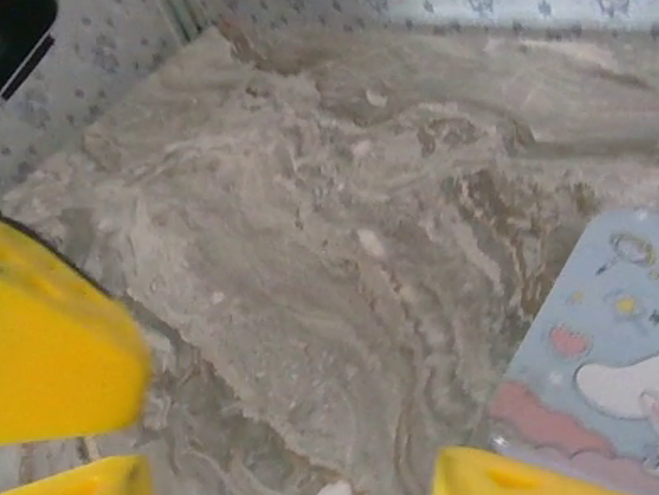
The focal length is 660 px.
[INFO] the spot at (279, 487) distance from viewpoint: 34.4 centimeters
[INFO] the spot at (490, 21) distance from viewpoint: 60.7 centimeters
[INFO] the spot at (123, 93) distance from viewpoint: 84.0 centimeters
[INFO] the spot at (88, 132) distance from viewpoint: 72.2 centimeters
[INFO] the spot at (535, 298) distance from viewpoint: 37.8 centimeters
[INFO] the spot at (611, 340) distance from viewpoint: 26.0 centimeters
